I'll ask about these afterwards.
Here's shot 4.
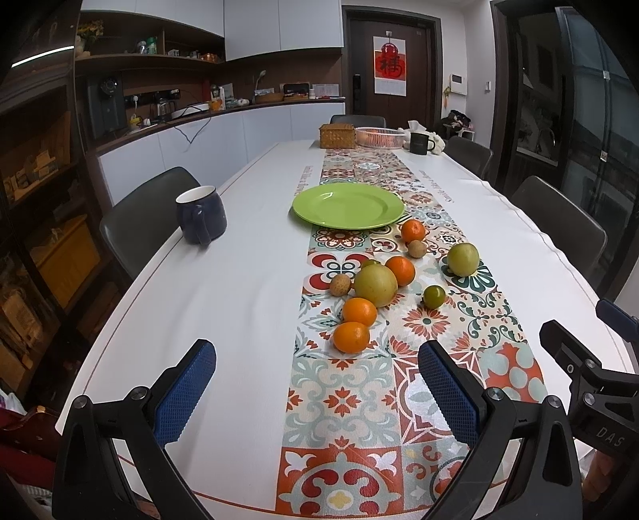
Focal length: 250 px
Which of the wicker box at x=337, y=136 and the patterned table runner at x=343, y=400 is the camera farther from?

the wicker box

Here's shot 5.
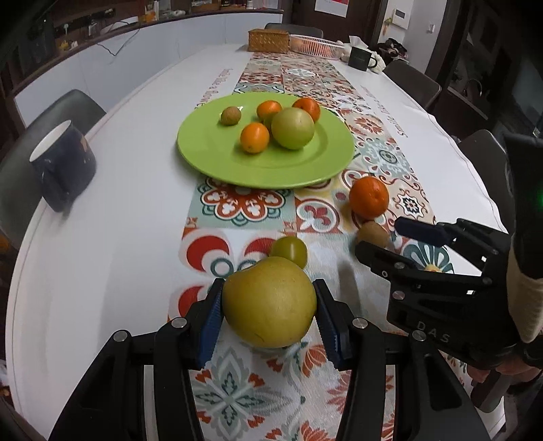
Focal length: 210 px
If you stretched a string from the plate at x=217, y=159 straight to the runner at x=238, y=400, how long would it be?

about 21.7 cm

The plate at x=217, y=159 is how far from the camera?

about 20.4 cm

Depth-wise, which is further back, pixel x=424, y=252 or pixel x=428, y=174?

pixel x=428, y=174

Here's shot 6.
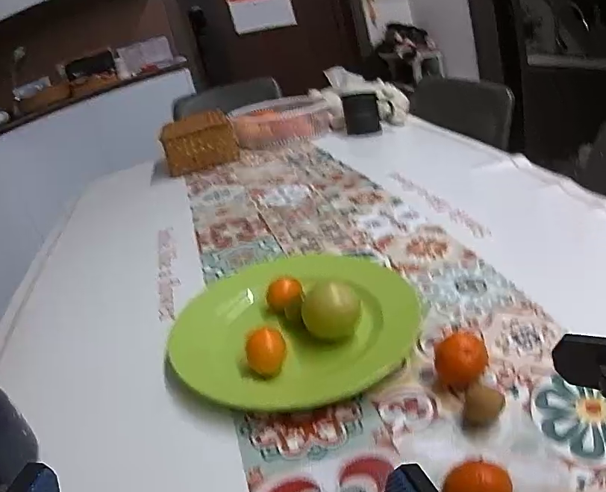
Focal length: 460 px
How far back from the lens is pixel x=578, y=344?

about 13.5 cm

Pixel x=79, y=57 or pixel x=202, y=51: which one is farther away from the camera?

pixel x=202, y=51

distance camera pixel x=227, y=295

about 44.8 cm

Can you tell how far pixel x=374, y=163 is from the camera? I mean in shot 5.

about 24.6 cm

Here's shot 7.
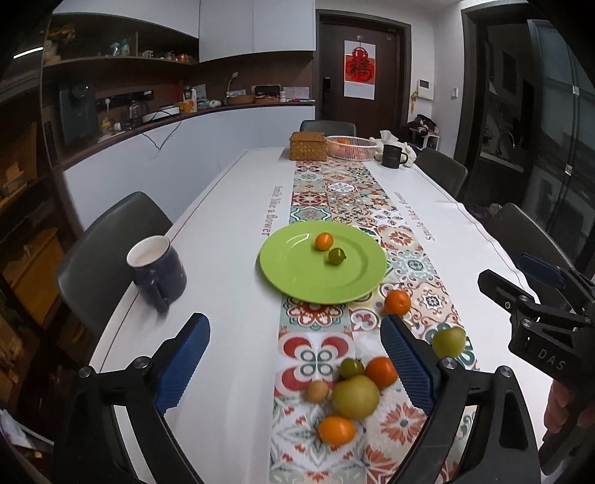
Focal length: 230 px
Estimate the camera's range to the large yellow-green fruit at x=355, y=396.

about 18.4 cm

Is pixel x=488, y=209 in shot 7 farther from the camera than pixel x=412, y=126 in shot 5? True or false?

true

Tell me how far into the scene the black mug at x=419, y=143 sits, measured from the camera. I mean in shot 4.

about 91.5 cm

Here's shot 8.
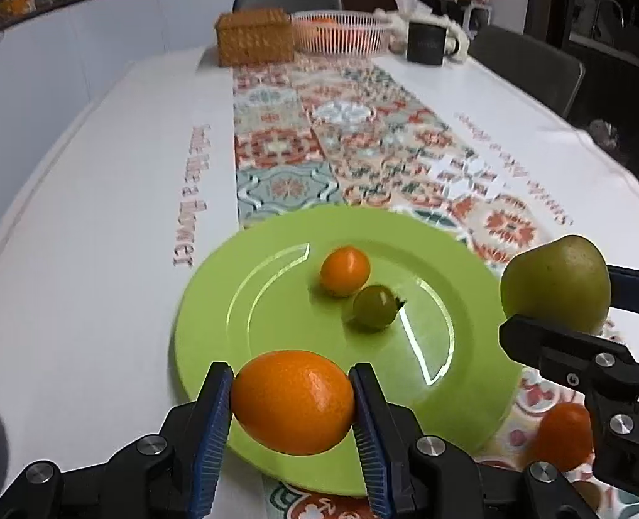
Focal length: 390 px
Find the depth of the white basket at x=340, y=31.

about 72.2 cm

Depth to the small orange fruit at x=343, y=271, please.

about 24.9 cm

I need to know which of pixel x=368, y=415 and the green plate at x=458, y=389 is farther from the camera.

the green plate at x=458, y=389

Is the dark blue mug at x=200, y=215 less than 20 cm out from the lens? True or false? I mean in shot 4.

false

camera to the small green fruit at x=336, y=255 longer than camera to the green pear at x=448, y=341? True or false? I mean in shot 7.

true

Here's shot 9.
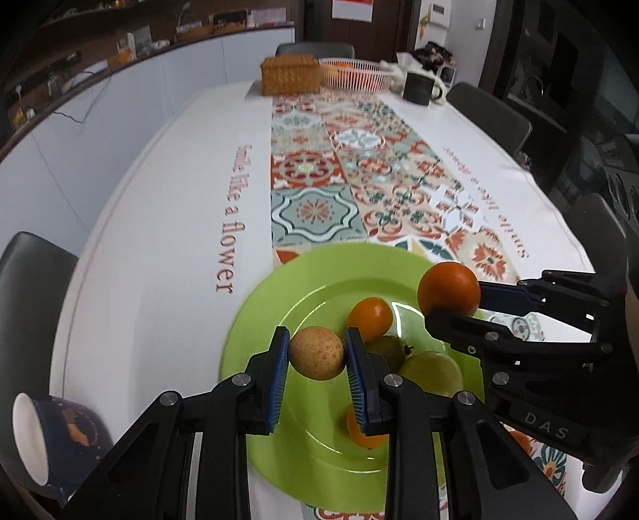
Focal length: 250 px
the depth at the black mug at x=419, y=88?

about 51.4 cm

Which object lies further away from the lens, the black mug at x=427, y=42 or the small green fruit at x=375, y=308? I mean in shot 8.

the black mug

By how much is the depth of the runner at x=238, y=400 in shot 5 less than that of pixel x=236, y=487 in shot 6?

15.2 cm

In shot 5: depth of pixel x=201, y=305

about 8.7 cm

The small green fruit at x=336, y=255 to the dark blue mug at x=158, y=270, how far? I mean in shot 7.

about 28.5 cm

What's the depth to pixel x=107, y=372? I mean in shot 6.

about 38.9 cm

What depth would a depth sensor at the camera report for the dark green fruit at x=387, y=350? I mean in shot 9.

about 15.5 cm

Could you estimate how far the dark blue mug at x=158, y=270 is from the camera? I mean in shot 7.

about 28.8 cm

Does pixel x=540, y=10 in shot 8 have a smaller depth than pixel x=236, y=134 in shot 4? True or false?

true

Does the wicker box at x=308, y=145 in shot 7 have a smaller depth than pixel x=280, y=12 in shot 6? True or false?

true

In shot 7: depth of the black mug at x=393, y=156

about 86.5 cm

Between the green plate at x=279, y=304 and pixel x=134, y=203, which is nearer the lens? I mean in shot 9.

the green plate at x=279, y=304

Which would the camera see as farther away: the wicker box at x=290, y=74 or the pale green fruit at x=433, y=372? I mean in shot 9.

the wicker box

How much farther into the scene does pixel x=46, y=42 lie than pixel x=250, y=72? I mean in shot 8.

about 39.1 cm

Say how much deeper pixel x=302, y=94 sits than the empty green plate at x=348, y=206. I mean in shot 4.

about 128.8 cm

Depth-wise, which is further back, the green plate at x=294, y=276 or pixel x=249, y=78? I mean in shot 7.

pixel x=249, y=78

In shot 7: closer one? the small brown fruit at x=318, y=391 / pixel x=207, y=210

the small brown fruit at x=318, y=391

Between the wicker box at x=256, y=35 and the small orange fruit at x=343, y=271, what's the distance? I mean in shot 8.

about 64.2 cm

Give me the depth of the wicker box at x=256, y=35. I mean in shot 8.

about 67.7 cm

